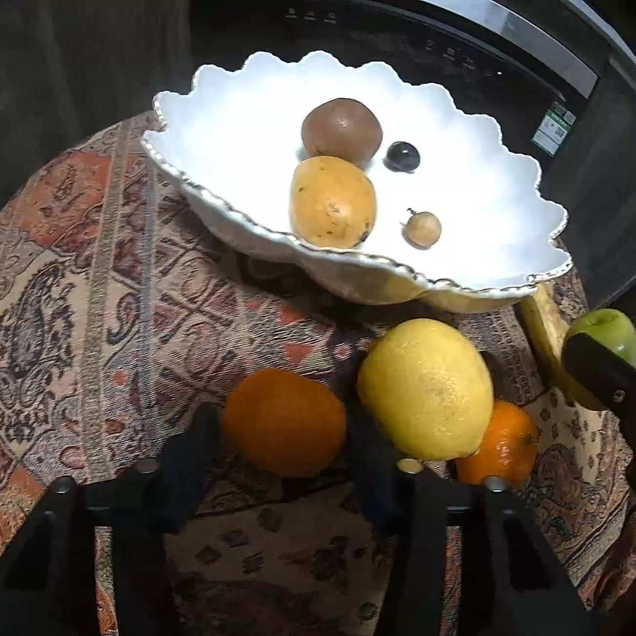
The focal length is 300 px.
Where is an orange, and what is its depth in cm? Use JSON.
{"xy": [282, 420], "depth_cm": 9.5}
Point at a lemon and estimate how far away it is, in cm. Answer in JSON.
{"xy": [423, 380], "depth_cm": 9.6}
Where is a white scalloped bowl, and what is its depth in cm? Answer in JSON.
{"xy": [228, 147], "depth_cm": 18.1}
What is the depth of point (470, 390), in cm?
9.2
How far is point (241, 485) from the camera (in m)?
0.118
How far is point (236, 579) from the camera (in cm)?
9.7
